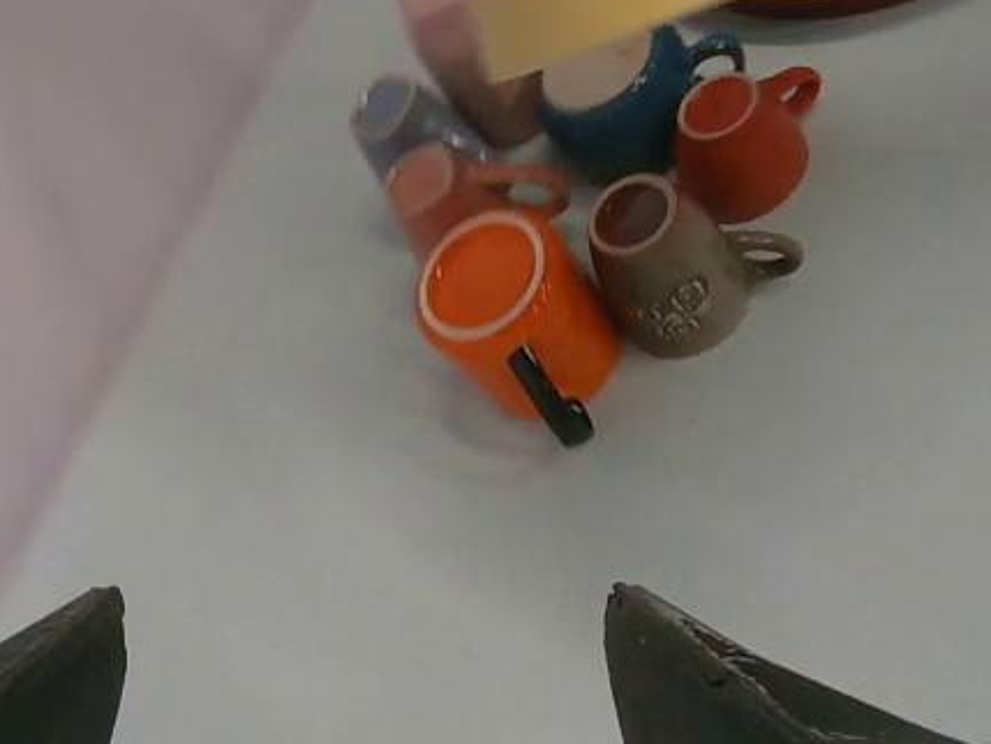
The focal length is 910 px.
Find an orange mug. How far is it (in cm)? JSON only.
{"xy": [740, 144], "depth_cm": 43.1}
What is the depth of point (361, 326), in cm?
60.0
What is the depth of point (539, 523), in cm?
48.3
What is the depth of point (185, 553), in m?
0.630
